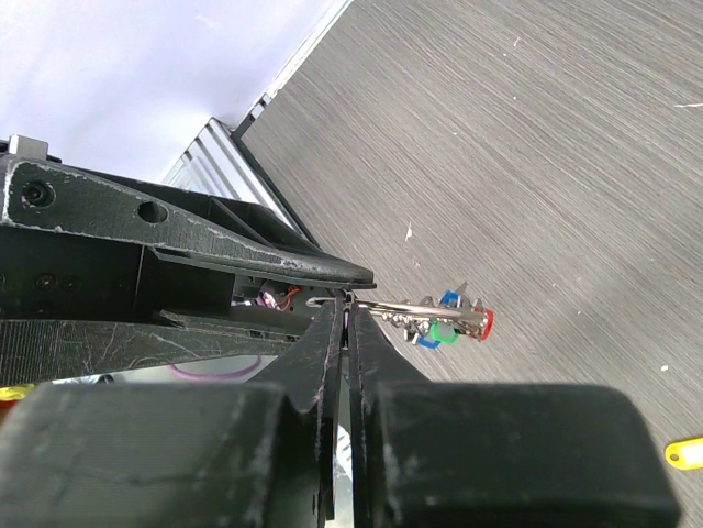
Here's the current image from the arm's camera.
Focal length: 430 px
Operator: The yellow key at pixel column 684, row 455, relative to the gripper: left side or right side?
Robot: right
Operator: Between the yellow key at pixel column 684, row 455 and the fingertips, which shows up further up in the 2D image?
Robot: the fingertips
